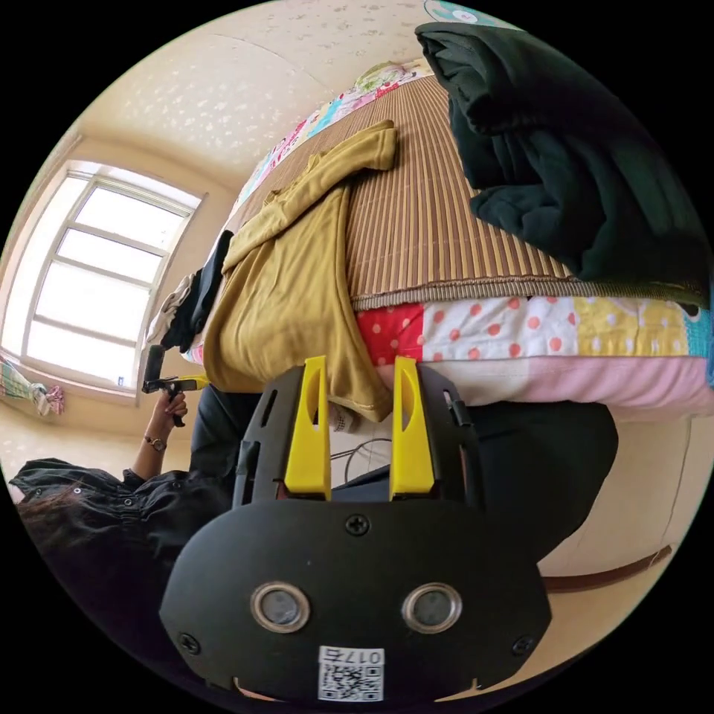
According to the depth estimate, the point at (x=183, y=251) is 1325 mm from the camera.
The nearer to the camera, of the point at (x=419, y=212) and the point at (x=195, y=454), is the point at (x=419, y=212).
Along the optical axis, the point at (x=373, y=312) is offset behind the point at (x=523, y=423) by 63 mm.
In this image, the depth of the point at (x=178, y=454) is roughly 1260 mm.
